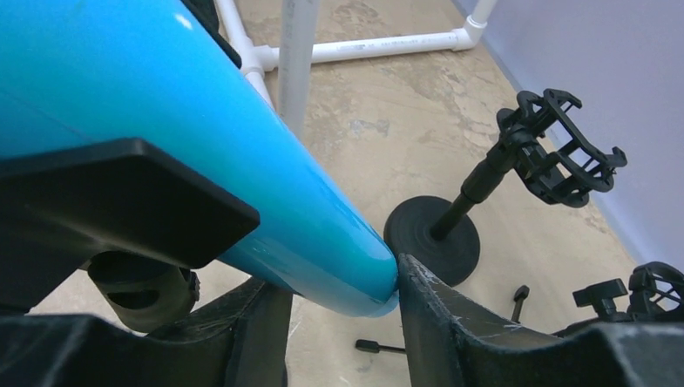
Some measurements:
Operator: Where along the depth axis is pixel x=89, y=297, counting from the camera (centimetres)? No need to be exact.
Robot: About 35 centimetres.
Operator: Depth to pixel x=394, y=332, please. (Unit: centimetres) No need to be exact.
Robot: About 37 centimetres.
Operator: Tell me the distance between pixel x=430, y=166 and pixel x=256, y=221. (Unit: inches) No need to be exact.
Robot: About 17 inches.
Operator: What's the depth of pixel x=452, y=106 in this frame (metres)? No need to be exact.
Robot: About 0.55 metres.
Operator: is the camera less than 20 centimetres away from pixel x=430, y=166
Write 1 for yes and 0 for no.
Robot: 0
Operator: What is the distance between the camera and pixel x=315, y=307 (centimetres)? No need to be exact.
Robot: About 37 centimetres.
